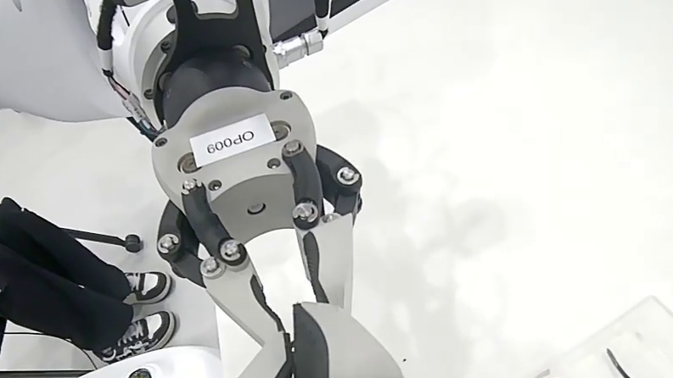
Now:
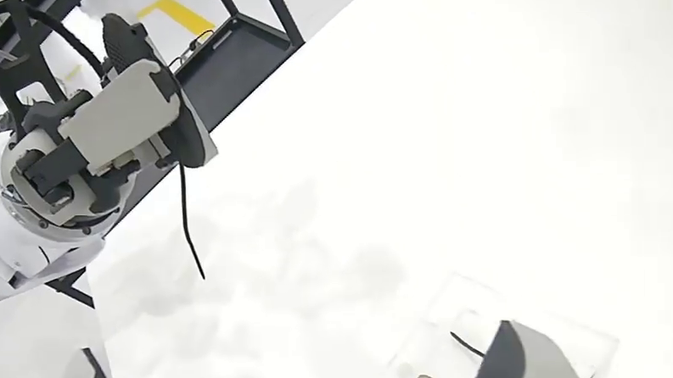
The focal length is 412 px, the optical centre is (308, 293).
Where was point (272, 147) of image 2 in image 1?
[444, 57]
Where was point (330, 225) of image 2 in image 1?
[495, 177]
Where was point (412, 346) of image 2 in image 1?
[556, 346]
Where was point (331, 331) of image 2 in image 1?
[465, 298]
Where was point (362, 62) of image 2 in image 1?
out of view
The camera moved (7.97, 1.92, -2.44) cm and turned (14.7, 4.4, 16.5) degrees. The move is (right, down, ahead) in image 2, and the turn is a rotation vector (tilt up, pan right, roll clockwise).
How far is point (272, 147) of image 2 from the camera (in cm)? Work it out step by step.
In image 1: (444, 57)
Lens distortion: too large to triangulate
Estimated depth ≈ 44.1 cm
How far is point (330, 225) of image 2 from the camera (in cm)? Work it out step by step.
In image 1: (495, 177)
Lens distortion: small
Corrected for the turn = (495, 177) rotated by (-14.7, -4.4, -16.5) degrees = (427, 246)
Disparity in x = 427 - 330 = 97 px
Pixels from centre = 427 - 308 = 119 px
Depth = (focal length × move right - pixels from centre × move ahead) / disparity = (412 × 7.97 - 119 × (-2.44)) / 97 = (3283.64 - (-290.36)) / 97 = 3574 / 97 = 36.8 cm
